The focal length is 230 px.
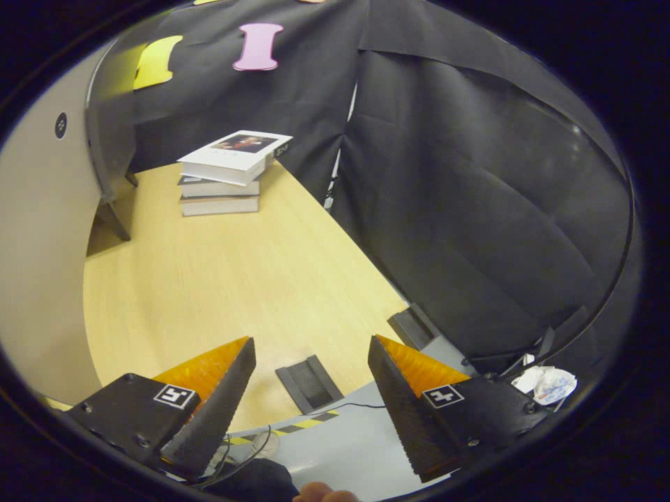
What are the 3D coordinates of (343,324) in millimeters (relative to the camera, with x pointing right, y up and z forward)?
(13, -104, 277)

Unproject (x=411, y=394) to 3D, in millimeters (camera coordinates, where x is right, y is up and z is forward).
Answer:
(36, -67, 76)

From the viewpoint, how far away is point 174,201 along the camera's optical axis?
1.308 feet

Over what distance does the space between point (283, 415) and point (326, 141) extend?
1.025 metres

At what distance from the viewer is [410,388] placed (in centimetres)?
8.2

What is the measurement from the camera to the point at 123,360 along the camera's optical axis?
15.4 cm

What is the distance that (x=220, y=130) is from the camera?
0.612 metres

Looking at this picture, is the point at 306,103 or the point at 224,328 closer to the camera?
the point at 224,328

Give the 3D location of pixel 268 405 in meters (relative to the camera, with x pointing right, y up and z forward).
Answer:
(-0.063, -0.180, 0.178)

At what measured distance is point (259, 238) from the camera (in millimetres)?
362

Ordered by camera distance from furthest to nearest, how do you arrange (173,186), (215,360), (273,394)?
(173,186)
(273,394)
(215,360)

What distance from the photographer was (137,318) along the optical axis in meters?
0.205

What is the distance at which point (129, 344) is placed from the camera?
0.174m

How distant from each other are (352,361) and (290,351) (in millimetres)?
74

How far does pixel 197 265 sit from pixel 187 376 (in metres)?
0.258

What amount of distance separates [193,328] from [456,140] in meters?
0.851

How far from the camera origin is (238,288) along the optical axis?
28.3 centimetres

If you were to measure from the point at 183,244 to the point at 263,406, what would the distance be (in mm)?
303

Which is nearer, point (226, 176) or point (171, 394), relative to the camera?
point (171, 394)

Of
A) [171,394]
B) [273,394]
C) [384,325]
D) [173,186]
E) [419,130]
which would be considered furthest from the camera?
[419,130]

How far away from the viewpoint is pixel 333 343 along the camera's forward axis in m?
0.253

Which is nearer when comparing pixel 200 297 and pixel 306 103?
pixel 200 297

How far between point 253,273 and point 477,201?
0.729 m
